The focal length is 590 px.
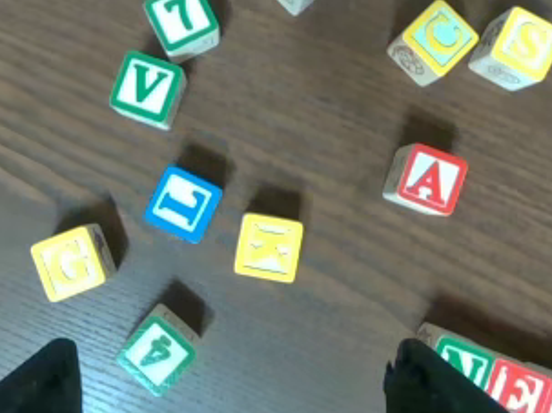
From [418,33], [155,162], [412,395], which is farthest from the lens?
[155,162]

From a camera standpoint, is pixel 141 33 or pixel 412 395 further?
pixel 141 33

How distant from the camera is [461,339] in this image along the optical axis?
31.1cm

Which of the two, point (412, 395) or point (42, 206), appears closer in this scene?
point (412, 395)

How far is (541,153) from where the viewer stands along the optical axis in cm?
33.8

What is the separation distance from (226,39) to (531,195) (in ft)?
0.620

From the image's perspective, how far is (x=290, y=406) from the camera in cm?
32.9

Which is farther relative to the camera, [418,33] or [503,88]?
[503,88]

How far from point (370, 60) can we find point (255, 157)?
0.274 feet

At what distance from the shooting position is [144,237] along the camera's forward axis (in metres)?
0.321

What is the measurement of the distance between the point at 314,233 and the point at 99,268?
0.379 feet

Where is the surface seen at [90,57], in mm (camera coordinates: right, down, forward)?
(-104, -83, 317)

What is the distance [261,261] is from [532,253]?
0.504 ft

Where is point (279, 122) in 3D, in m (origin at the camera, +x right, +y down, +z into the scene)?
(0.001, -0.047, 0.326)

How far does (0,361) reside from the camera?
31.6 centimetres

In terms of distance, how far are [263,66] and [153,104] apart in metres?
0.069

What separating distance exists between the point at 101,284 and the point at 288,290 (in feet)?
0.335

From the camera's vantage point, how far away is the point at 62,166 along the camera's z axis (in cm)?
31.7

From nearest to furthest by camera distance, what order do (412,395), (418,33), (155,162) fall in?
(412,395)
(418,33)
(155,162)

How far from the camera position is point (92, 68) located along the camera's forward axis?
1.040ft

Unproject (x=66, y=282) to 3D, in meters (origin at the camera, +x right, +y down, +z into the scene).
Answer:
(-0.104, 0.038, 0.288)

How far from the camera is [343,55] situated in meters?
0.328

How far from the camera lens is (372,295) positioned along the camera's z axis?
0.331 m
